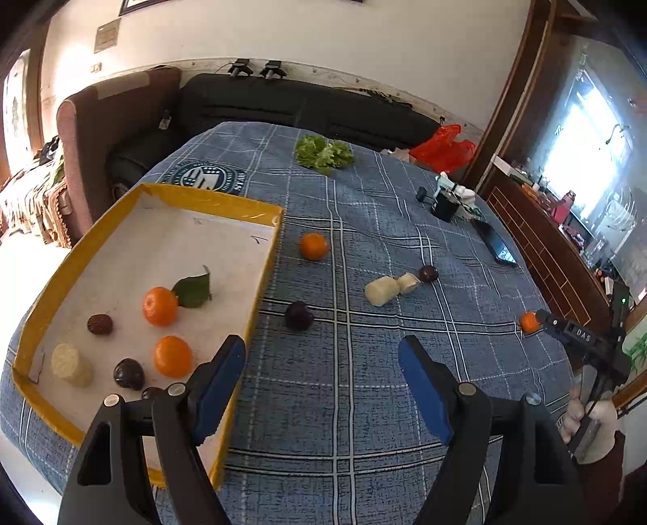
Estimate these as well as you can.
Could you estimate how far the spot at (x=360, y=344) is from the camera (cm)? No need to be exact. 25 centimetres
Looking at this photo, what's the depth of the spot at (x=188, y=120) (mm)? 1161 millimetres
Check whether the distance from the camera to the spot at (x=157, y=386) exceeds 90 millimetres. yes
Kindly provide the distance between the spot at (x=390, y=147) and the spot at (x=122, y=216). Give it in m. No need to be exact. 1.51 metres
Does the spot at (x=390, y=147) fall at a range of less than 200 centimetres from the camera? yes
